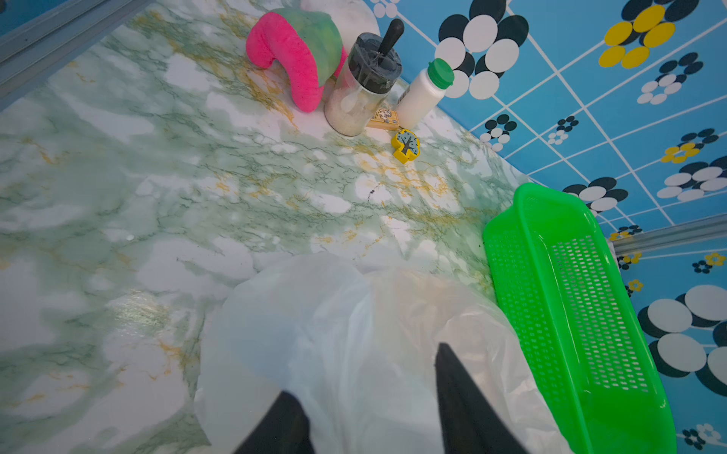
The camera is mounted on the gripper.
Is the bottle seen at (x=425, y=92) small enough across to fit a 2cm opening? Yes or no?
no
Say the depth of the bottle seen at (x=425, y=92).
38.3cm
